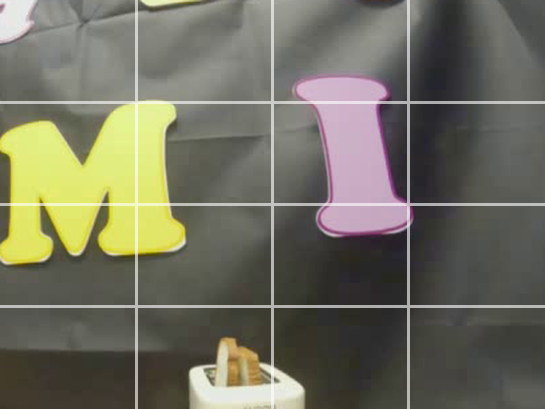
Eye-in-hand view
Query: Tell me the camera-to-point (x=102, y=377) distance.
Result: approximately 0.595 m
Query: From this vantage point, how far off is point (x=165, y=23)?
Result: approximately 0.803 m
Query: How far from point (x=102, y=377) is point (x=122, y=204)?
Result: approximately 0.314 m
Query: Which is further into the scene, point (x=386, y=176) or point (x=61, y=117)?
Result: point (x=61, y=117)
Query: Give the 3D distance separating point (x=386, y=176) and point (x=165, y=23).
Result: approximately 0.523 m
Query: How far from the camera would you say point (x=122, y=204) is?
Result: approximately 0.670 m
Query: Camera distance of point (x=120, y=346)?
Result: approximately 0.602 m
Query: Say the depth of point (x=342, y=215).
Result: approximately 0.628 m
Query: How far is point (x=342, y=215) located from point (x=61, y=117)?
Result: approximately 0.517 m
